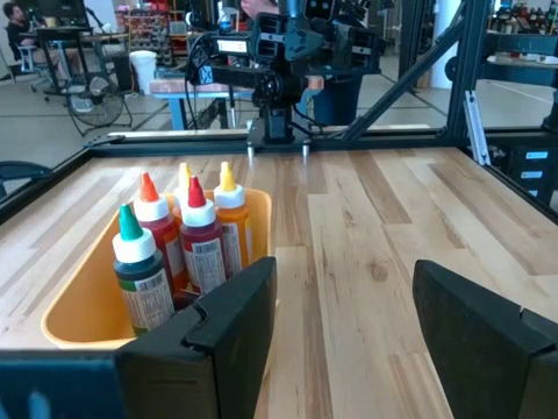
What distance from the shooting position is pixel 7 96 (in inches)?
216.70

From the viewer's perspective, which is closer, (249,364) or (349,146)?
(249,364)

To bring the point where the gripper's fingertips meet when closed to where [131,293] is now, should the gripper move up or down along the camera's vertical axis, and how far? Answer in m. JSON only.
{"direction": "down", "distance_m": 0.043}

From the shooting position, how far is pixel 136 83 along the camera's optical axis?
5.074 metres

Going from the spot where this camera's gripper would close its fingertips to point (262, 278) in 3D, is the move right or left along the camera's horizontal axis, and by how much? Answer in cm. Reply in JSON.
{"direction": "left", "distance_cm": 2.5}

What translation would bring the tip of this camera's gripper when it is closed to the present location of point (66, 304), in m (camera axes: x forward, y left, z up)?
(0.156, 0.162, -0.043)

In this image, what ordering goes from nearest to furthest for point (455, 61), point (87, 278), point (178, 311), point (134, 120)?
1. point (87, 278)
2. point (178, 311)
3. point (455, 61)
4. point (134, 120)

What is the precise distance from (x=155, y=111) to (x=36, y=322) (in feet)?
14.456

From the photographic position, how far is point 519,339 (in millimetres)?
59

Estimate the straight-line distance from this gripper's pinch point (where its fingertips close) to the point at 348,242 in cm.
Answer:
34.3

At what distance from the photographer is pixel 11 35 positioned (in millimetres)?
4925

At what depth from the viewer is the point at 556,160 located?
0.758 m

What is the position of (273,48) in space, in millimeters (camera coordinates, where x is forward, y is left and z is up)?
(564, 7, 240)

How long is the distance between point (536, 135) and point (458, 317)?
0.856 metres

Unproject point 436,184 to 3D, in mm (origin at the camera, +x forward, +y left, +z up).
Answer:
(585, -254, 41)

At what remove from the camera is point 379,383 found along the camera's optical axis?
0.270 metres

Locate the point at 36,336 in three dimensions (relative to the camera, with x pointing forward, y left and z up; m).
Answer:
(0.343, 0.208, -0.110)

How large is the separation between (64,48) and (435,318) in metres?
5.740

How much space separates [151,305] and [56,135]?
4.110 metres

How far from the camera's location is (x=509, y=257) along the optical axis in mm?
394

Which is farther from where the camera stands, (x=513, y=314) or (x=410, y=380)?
(x=410, y=380)

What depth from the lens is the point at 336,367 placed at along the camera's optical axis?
0.942ft

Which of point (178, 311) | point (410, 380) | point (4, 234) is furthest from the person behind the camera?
point (4, 234)

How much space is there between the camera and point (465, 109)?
714 mm

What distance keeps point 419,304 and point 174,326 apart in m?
0.065

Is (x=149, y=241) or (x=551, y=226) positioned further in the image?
(x=551, y=226)

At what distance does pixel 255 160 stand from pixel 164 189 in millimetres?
182
